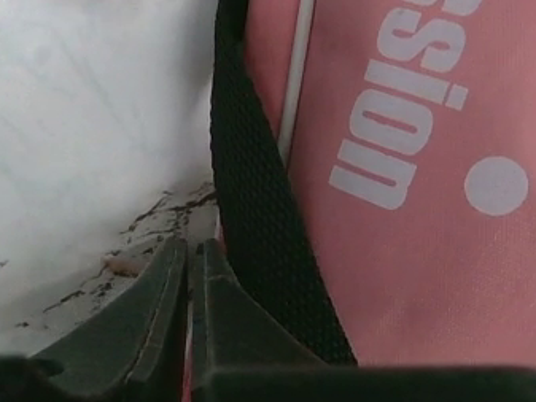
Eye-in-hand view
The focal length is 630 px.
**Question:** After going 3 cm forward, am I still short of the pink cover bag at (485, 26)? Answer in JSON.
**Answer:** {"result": false}

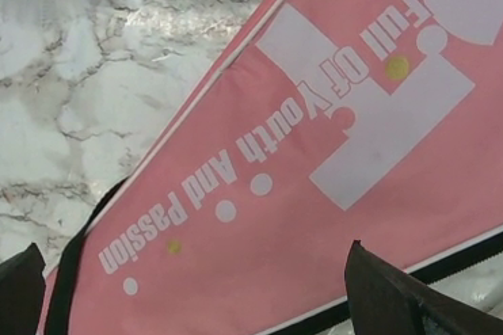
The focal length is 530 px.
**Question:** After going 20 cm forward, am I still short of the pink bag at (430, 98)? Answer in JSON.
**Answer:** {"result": false}

